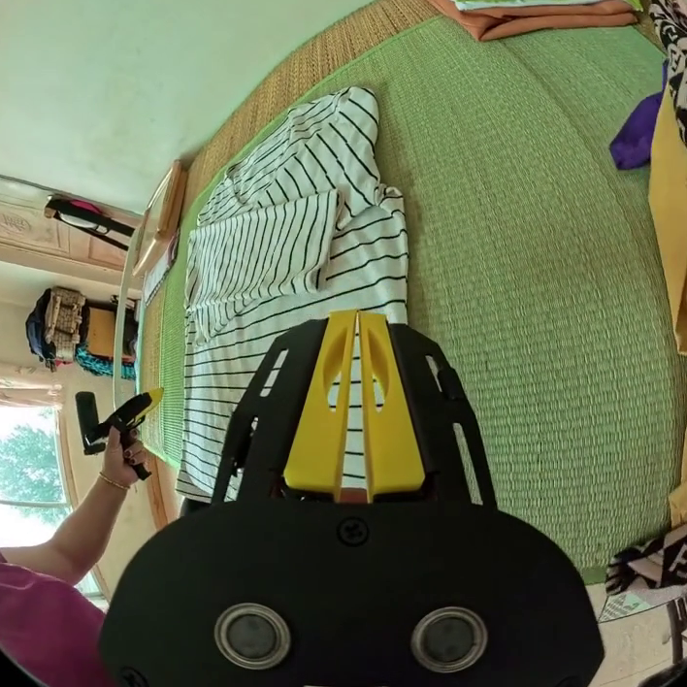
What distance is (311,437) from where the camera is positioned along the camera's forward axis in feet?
0.235

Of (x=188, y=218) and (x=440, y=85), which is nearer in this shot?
(x=440, y=85)

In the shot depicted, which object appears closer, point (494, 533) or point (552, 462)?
point (494, 533)

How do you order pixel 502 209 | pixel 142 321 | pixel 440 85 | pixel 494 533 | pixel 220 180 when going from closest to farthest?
pixel 494 533
pixel 502 209
pixel 440 85
pixel 220 180
pixel 142 321

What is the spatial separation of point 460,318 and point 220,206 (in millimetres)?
626

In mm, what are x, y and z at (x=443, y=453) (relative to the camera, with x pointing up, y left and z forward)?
(-30, -26, 66)

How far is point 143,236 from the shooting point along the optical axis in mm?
991

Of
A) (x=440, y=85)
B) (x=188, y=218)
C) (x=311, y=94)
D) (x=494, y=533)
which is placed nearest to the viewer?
(x=494, y=533)

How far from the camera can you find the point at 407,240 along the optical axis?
27.9 cm

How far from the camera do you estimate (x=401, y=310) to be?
267 mm

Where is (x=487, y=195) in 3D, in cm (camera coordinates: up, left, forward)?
(14.6, -14.4, 22.2)

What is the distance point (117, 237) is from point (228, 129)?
3.268 feet

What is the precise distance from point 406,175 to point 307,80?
458mm

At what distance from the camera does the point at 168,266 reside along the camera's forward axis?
2.595 ft

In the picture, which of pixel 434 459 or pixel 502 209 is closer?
pixel 434 459

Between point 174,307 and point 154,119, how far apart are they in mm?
705

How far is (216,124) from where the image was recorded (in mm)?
718

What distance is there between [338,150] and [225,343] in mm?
397

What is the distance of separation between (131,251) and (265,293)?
1164 millimetres

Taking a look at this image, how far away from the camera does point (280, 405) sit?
79 mm

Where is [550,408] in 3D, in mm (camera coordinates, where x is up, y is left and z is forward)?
(-56, -167, 179)

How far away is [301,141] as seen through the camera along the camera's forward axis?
0.397 metres

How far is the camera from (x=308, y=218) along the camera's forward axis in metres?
0.359
